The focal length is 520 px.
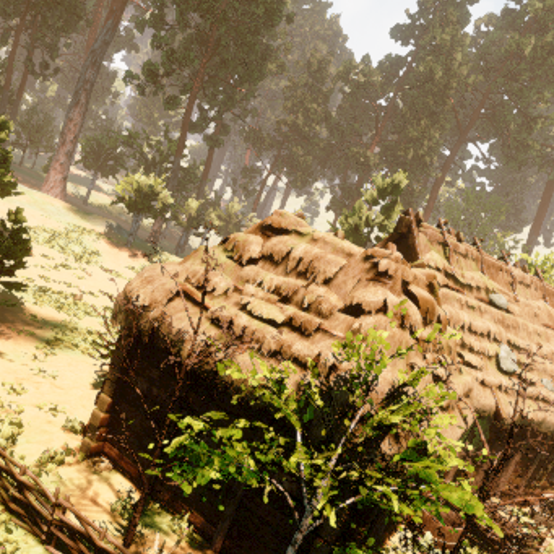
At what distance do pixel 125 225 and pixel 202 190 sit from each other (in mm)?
9590

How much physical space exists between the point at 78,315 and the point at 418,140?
140 ft

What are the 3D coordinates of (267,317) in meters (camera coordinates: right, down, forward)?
(-0.20, 0.81, 9.64)

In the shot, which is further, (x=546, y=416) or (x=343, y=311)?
(x=546, y=416)

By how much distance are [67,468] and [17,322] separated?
901 cm

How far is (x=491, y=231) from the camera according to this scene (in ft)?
200

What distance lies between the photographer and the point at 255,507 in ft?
30.7

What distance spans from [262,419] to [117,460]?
3.99 m

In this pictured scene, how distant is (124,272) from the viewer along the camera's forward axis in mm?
32775

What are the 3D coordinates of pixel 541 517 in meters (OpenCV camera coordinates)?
(9.02, 8.27, 17.18)

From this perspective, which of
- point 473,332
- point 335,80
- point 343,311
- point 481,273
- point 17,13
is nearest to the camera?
point 343,311

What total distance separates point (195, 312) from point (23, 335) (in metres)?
9.82

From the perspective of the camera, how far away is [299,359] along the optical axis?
8942 mm

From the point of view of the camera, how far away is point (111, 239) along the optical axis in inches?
1450

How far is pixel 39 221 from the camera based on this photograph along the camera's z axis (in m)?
34.6

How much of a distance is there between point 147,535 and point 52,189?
120 feet

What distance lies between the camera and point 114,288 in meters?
27.9

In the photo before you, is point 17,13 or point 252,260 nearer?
point 252,260

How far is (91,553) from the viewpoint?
24.6 feet

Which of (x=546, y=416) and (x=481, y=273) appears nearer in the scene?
(x=546, y=416)

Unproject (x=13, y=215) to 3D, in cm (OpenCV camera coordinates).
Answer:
(-900, -200, 1781)

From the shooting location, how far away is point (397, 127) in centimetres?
5543

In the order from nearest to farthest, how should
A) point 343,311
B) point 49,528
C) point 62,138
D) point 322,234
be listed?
point 49,528, point 343,311, point 322,234, point 62,138
